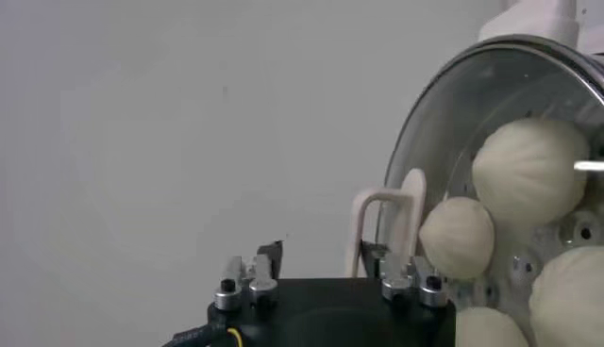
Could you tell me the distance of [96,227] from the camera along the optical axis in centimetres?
49.9

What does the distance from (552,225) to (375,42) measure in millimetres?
391

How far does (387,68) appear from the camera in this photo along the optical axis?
514mm

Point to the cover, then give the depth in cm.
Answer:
(444, 123), 28.9 cm

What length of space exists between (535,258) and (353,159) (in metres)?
0.315

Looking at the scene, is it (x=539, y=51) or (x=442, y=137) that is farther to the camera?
(x=442, y=137)

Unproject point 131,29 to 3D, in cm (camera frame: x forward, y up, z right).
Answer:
(48.3, 23.1, -27.3)

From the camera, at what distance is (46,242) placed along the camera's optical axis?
0.495 metres

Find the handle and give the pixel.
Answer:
(412,203)

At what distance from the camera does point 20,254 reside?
0.493 m

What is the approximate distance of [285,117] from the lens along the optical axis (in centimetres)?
51.0

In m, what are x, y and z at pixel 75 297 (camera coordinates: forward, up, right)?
(0.504, -0.199, -0.376)

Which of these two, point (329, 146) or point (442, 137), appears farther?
point (329, 146)

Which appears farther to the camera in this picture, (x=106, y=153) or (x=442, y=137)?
(x=106, y=153)

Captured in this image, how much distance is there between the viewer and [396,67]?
1.690 ft

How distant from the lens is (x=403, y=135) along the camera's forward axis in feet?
1.070

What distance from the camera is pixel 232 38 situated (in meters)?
0.496

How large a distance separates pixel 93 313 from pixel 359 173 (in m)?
0.498

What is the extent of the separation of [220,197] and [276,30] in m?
0.287
